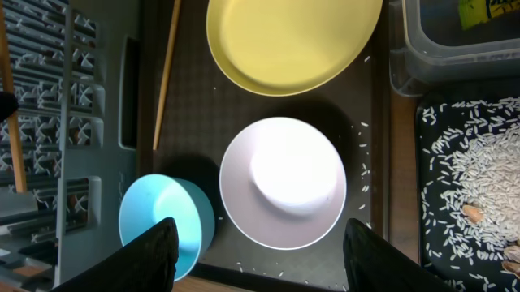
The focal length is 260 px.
- the black tray @ (491, 90) left or right of hand: Right.
- the black tray @ (491, 90) depth along approach from the jaw tips: 5.6 in.
